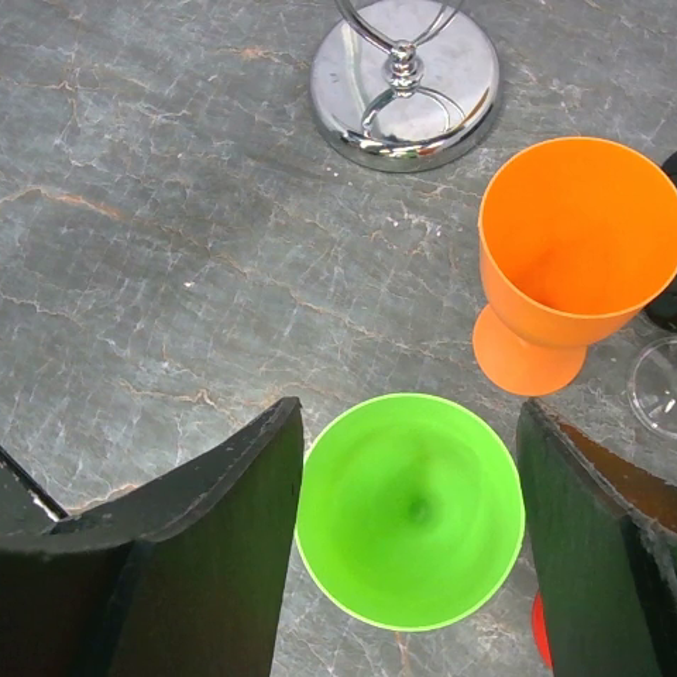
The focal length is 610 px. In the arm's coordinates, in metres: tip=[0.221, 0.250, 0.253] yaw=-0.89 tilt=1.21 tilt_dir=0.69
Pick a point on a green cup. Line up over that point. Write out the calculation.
Green cup: pixel (408, 535)
Spot straight below the gripper: (427, 479)
Error right in the image ~ -0.011 m
Error up in the image ~ -0.027 m
Image right, in the arm's axes = (cos(yaw), sin(yaw)) = (cos(-0.89), sin(-0.89)) = (0.629, -0.777)
Image up, in the arm's axes = (-sin(yaw), cos(yaw)) = (0.777, 0.629)
Move = error right * image right + error up * image up = -0.011 * (0.629, -0.777) + (-0.027) * (0.777, 0.629) = (-0.028, -0.008) m
New position = tip + move = (0.221, 0.250) + (-0.028, -0.008) = (0.193, 0.242) m
Length of the move = sqrt((-0.028)**2 + (-0.008)**2) = 0.029 m
Lined up before moving (within 0.02 m)? 0.029 >= 0.02, so no
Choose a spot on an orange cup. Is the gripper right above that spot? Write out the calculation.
Orange cup: pixel (583, 222)
Spot straight below the gripper: (427, 479)
Error right in the image ~ 0.081 m
Error up in the image ~ 0.122 m
Image right, in the arm's axes = (cos(yaw), sin(yaw)) = (cos(-0.89), sin(-0.89)) = (0.629, -0.777)
Image up, in the arm's axes = (-sin(yaw), cos(yaw)) = (0.777, 0.629)
Move = error right * image right + error up * image up = 0.081 * (0.629, -0.777) + 0.122 * (0.777, 0.629) = (0.146, 0.014) m
New position = tip + move = (0.221, 0.250) + (0.146, 0.014) = (0.367, 0.264) m
Length of the move = sqrt(0.146**2 + 0.014**2) = 0.147 m
Lined up (within 0.02 m)? 0.147 >= 0.02, so no
